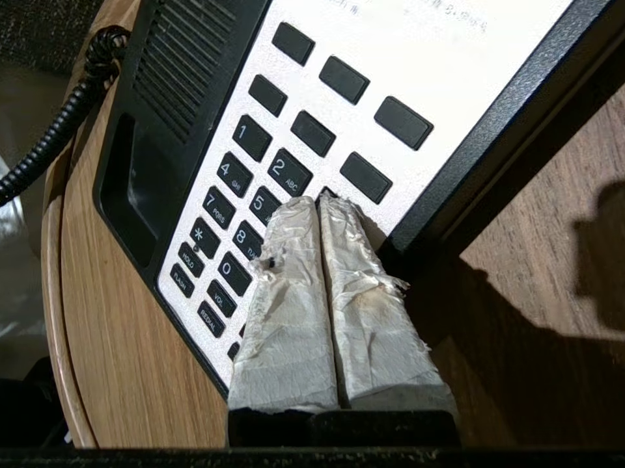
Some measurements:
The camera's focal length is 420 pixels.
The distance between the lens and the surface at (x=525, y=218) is 0.14 metres.
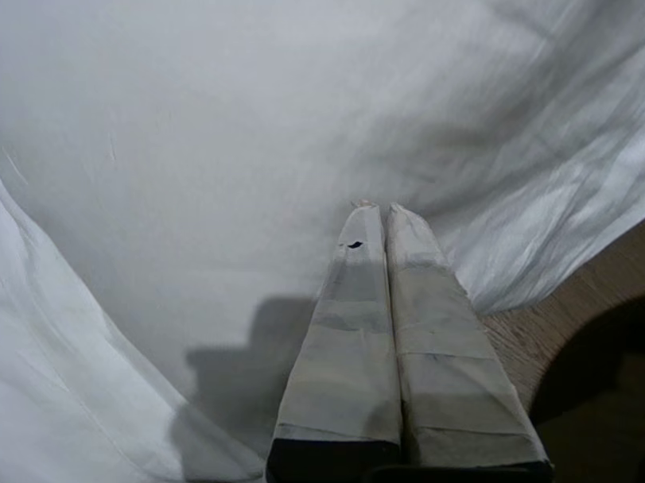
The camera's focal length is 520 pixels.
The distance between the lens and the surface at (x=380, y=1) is 0.13 metres.
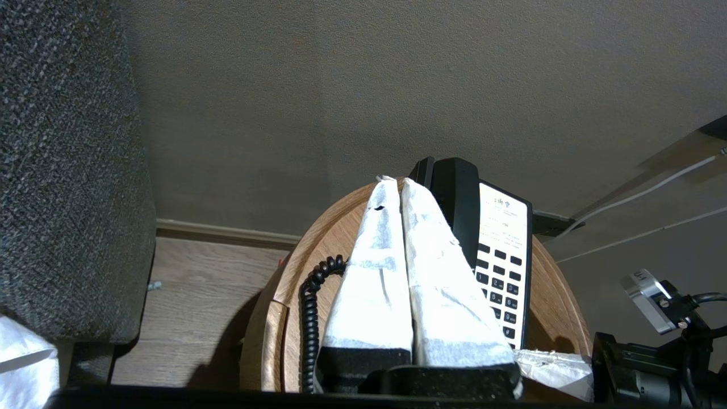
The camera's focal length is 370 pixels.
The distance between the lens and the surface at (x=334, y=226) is 0.39 metres.
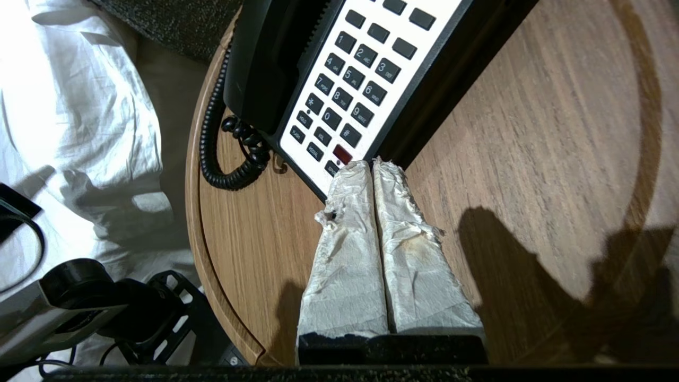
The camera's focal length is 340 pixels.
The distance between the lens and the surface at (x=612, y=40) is 0.17 metres.
